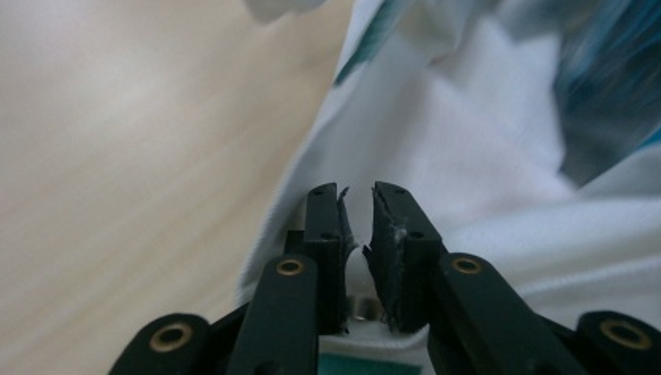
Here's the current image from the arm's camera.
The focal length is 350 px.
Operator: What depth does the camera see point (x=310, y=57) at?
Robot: Measured from the camera, point (x=310, y=57) is 21.0 centimetres away.
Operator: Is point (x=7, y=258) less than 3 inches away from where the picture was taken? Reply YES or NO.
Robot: NO
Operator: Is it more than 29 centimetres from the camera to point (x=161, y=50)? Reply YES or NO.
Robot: NO
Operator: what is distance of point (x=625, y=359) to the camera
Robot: Looking through the camera, point (x=625, y=359) is about 5.1 centimetres away.
